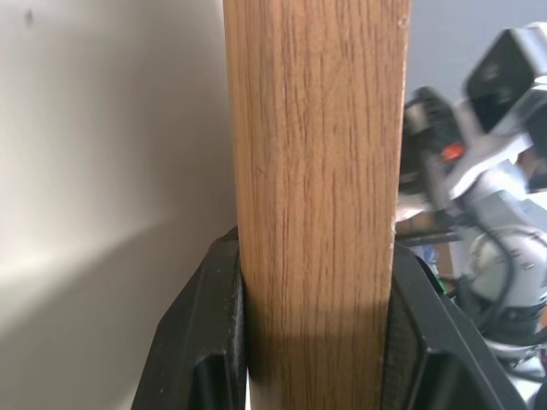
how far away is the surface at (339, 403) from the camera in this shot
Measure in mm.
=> Estimated at 69 mm.
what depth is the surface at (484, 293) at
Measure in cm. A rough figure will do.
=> Roughly 26 cm.
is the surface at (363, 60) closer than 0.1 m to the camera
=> Yes
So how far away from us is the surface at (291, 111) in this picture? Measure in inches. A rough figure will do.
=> Maybe 2 in.
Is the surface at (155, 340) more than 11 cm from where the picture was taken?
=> No
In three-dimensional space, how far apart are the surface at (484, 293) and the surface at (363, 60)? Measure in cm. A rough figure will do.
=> They're about 26 cm apart.
